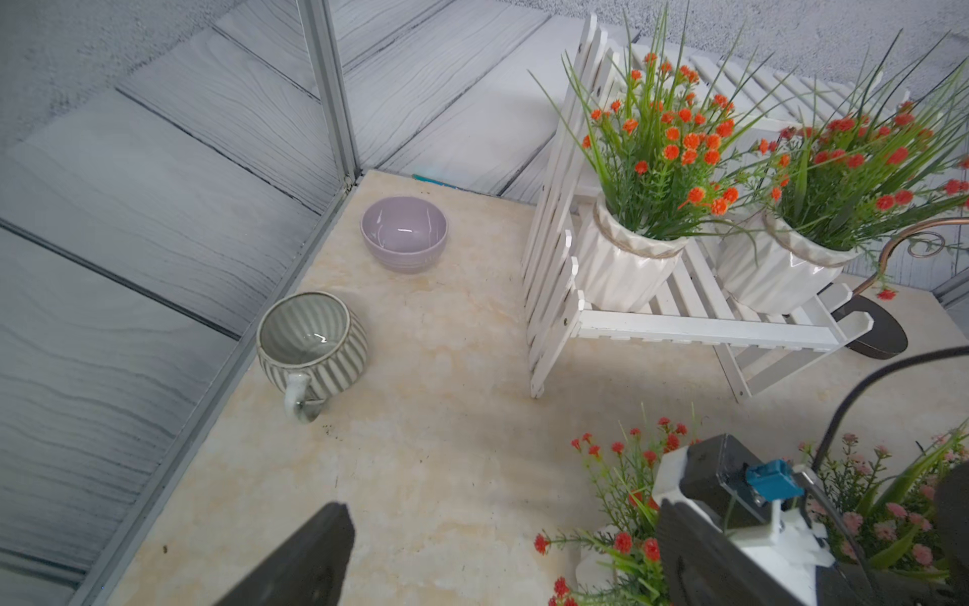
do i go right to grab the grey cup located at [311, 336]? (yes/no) no
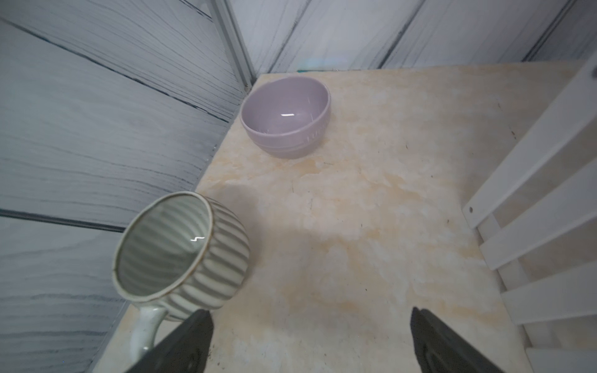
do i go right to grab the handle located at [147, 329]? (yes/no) no
